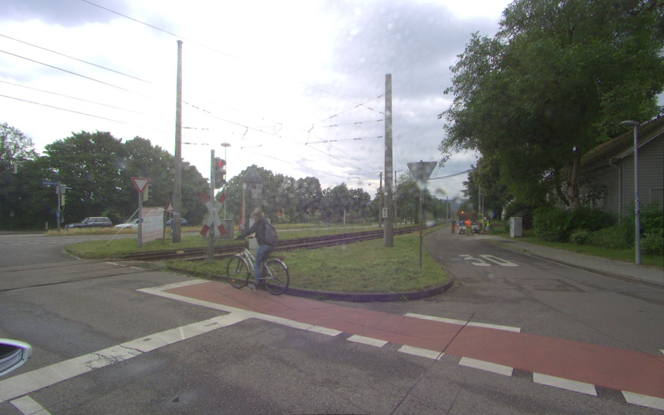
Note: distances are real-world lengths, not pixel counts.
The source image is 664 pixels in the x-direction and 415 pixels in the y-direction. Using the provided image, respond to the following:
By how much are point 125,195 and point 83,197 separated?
5.52 m

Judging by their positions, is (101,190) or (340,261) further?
(101,190)

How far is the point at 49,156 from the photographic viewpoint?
4778cm

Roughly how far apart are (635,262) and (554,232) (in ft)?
28.2

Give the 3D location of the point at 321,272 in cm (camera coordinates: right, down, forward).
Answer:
(-27, 142, 855)

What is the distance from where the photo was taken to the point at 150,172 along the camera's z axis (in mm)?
53412

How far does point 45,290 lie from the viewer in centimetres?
700

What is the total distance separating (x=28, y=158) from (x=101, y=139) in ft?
29.6

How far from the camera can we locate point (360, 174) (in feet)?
106

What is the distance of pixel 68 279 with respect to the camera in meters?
8.38

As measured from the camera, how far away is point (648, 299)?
22.8 feet

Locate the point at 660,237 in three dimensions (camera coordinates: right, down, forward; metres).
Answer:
(11.80, 0.81, 12.22)

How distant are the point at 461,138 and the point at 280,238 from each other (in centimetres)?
2001

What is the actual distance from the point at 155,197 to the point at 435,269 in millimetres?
54164

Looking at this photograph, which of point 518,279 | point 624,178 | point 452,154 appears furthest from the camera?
point 452,154

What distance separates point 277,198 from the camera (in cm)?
7384

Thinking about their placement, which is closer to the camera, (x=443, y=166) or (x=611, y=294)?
(x=611, y=294)

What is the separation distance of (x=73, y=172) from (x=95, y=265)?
44456 mm

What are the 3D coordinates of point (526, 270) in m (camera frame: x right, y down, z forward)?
(6.22, 1.74, 10.89)

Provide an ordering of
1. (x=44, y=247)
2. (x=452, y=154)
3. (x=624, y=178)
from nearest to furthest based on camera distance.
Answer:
(x=44, y=247) → (x=624, y=178) → (x=452, y=154)

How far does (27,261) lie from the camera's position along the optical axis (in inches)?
456

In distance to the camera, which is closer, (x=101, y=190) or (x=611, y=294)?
(x=611, y=294)

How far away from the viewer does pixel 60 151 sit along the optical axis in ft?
152
